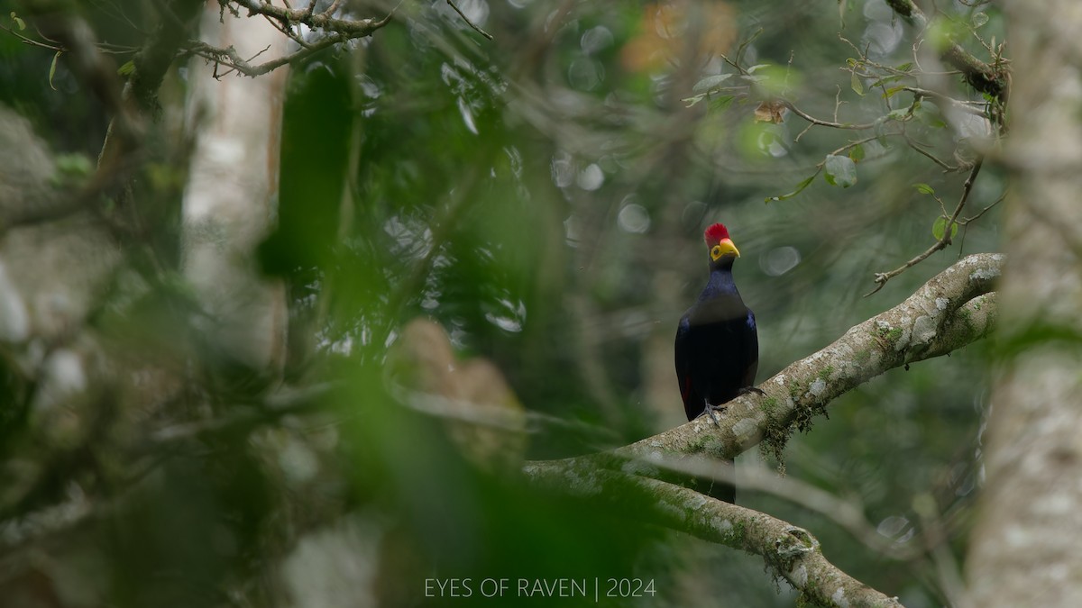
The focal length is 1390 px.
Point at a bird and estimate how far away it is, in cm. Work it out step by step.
Position in the image: (715, 348)
Edges: (710, 494), (721, 224)
Size in pixels = √((721 − 710)² + (494 − 224)²) = 270 px
True size ≈ 52.9 cm
Depth = focal length × true size ÷ size in pixels = 1390 × 52.9 ÷ 270 = 272.3 cm
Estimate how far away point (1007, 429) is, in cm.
140.6
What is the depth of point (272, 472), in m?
0.918
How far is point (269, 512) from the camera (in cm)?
92.1
